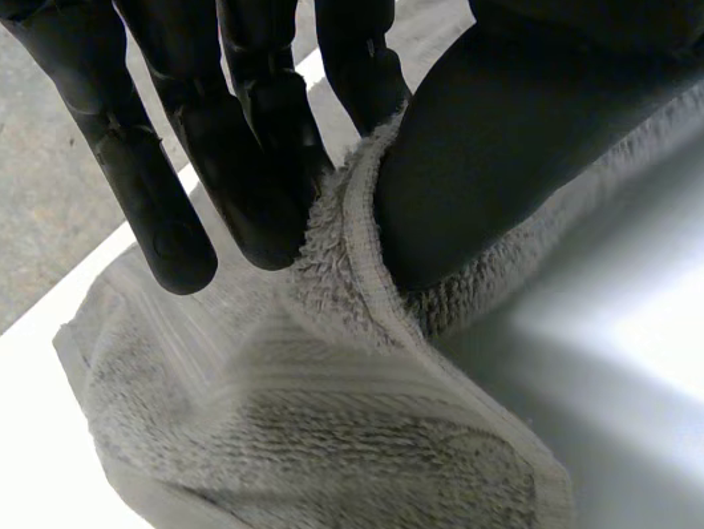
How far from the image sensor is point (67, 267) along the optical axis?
582mm

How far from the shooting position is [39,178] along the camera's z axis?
55.1 cm

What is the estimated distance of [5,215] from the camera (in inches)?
21.36

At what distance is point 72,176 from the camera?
566mm

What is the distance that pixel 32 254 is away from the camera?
1.850ft

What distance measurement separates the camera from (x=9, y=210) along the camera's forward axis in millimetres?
544

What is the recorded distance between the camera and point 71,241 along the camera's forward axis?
0.581 m

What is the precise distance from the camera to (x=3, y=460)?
0.320 metres

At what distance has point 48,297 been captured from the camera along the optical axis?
0.558 metres

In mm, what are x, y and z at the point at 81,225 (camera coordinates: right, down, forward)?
(-309, -45, 583)
